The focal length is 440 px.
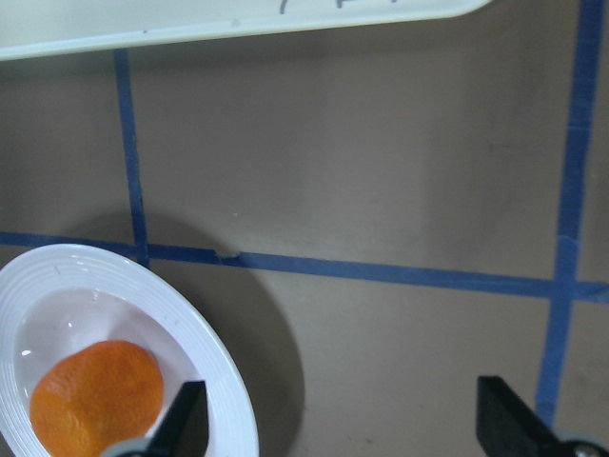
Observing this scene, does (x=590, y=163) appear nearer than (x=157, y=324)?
Yes

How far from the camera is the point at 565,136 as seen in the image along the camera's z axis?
19.8 cm

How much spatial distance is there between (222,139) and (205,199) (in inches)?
1.50

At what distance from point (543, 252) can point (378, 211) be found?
0.08 meters

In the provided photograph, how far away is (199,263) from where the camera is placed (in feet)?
0.91

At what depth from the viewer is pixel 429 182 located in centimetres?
22.2

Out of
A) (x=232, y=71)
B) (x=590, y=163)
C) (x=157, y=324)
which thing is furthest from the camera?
(x=157, y=324)

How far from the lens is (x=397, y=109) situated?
21.8cm

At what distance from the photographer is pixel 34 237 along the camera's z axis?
317 mm

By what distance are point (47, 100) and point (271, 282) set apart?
187mm

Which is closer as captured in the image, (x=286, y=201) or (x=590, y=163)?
(x=590, y=163)

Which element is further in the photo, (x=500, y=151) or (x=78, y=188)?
(x=78, y=188)

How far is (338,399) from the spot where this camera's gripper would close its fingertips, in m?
0.12

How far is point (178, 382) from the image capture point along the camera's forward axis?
0.29 m

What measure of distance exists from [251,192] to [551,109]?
0.16 metres

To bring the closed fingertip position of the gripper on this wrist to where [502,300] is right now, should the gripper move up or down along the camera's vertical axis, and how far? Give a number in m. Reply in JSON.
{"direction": "up", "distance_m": 0.022}

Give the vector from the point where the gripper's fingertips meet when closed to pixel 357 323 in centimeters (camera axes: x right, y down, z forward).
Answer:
(1.6, -0.4, 9.3)

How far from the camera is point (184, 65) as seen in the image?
0.811 ft

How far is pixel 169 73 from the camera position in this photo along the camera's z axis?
0.25 metres

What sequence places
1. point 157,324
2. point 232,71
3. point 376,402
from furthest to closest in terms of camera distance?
point 157,324 > point 376,402 > point 232,71

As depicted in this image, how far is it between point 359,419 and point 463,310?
96 millimetres

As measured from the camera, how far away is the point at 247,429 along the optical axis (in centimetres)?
25.5

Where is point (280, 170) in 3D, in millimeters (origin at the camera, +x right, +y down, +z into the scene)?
(-17, -30, 245)

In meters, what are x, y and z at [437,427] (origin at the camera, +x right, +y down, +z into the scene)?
(0.073, 0.116, 0.253)

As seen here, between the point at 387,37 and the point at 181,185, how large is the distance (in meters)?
0.14

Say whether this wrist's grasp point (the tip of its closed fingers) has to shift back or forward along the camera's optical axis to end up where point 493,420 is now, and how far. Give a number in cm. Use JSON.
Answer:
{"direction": "back", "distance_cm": 2.7}

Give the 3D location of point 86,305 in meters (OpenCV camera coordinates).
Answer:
(-0.148, 0.053, 0.291)
